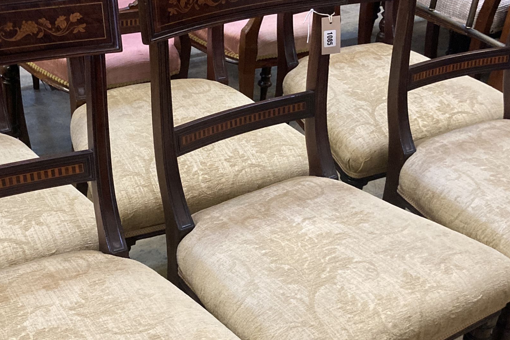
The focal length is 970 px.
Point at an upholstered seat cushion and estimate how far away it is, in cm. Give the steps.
Pixel: (336, 283)
Edges: (178, 263), (508, 300)
Size in the image = √((508 - 178)² + (300 - 263)²) = 332 px
Actual size ≈ 49.2 cm
Depth = focal length · actual size / size in the image = 970 · 49.2 / 332 = 143.7 cm
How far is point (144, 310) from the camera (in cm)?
133.0
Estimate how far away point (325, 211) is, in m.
1.562
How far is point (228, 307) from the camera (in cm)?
140.6
